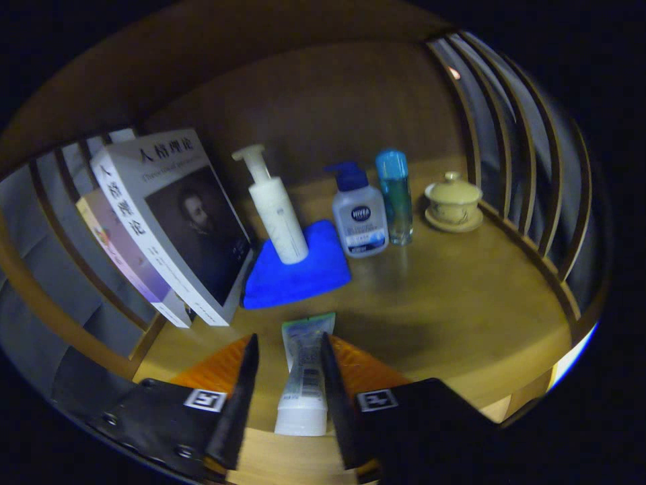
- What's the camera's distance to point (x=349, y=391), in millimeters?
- 73 mm
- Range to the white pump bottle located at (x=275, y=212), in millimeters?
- 251 mm
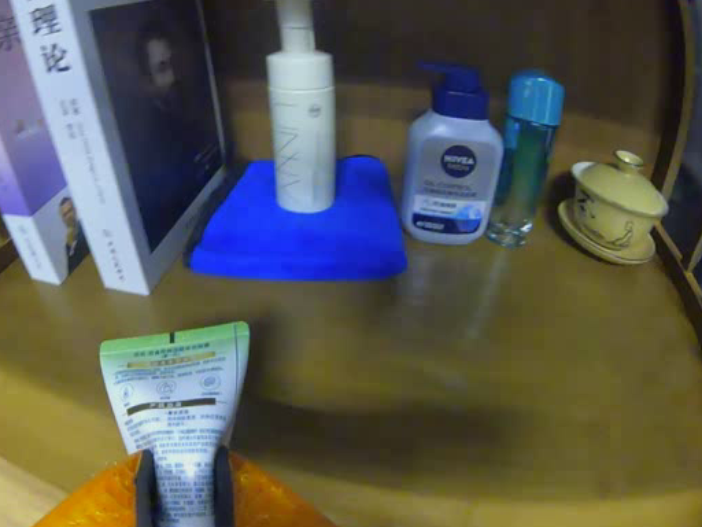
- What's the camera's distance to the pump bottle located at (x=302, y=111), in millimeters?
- 268 mm
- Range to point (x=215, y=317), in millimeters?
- 246 mm
